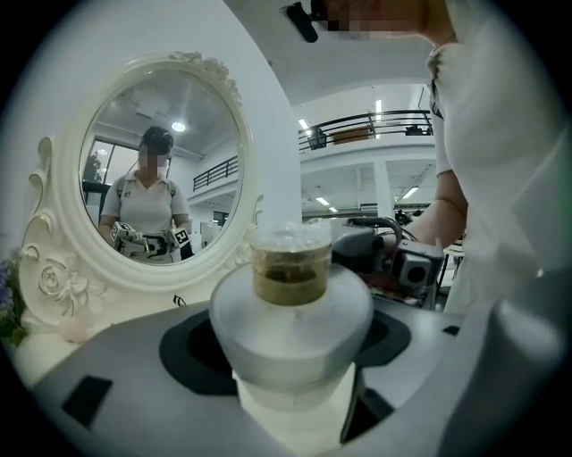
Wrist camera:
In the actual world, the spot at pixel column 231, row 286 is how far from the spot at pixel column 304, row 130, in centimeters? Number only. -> 416.5
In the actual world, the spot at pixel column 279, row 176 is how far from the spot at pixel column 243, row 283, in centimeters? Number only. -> 64.3
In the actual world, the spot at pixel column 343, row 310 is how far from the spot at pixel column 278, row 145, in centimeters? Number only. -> 77.7
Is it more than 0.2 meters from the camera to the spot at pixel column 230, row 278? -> nope
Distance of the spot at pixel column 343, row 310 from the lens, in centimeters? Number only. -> 6.7
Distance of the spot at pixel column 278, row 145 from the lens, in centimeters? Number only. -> 65.7
